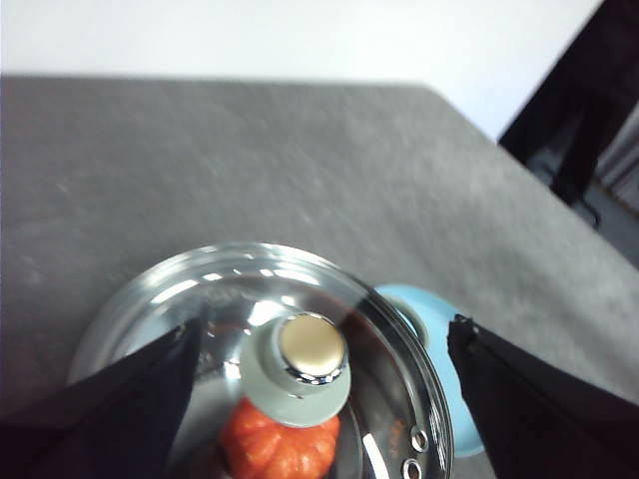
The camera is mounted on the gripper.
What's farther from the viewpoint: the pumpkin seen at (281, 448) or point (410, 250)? The farther one is point (410, 250).
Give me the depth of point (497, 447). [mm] 104 mm from the camera.
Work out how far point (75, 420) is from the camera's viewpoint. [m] Looks like 0.078 m.
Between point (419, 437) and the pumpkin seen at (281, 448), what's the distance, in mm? Somewhere around 103 mm.
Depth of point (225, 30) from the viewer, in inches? That's 28.5 in.
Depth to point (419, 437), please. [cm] About 32.3 cm.
